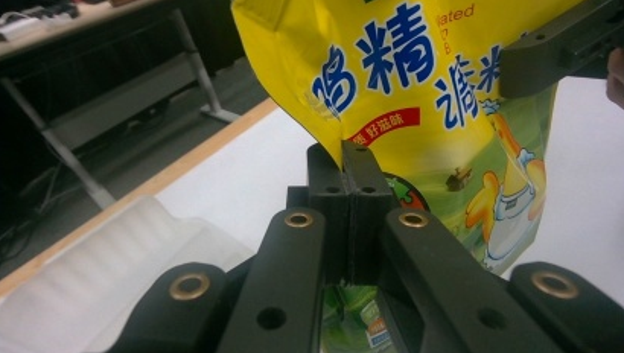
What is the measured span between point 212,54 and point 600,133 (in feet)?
7.392

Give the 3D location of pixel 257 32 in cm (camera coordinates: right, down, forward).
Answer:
(-1.5, -3.9, 9.0)

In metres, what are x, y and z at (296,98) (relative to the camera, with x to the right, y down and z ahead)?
(-0.005, -0.023, 0.097)

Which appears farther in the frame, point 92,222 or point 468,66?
point 92,222

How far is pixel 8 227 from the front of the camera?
4.777 ft

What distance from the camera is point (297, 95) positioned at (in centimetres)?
9.7

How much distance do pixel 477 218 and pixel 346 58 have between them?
86mm

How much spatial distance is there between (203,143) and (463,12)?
0.471 meters

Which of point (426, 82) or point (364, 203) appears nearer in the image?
point (364, 203)

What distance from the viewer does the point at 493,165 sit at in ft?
0.449

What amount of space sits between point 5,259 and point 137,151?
742 millimetres

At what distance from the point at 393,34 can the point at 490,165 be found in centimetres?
6.9

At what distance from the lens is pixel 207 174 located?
17.11 inches

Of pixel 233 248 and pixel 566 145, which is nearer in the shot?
pixel 233 248

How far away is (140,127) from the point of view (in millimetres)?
2075

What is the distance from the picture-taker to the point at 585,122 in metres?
0.381

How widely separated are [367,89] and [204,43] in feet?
7.566

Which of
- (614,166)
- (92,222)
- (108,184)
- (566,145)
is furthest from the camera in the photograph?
(108,184)

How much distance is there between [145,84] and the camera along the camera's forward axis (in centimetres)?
169.8

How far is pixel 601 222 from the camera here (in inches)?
10.96

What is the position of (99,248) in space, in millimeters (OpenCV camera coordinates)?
(-164, 56, 255)

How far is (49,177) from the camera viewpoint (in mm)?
1685

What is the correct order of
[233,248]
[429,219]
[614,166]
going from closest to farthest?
[429,219] < [233,248] < [614,166]
